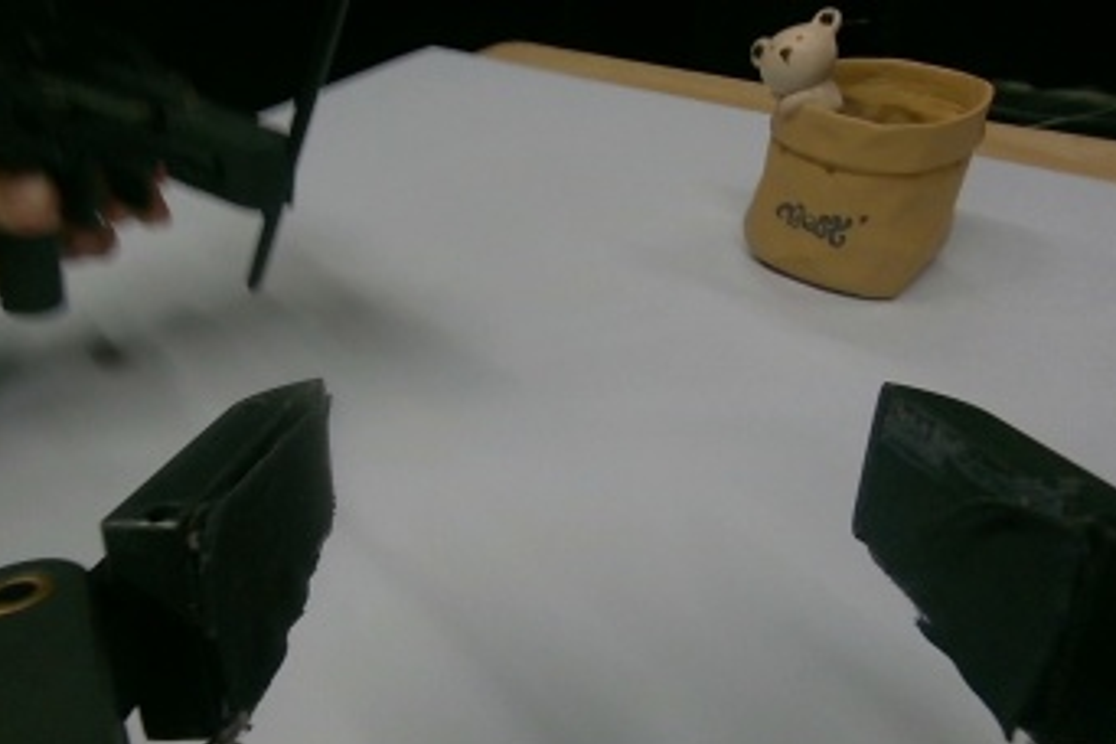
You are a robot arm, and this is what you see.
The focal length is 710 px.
width across the tan pouch-shaped pot at (866, 174)	73 mm.
more distant: the stick at (298, 132) or the tan pouch-shaped pot at (866, 174)	The tan pouch-shaped pot.
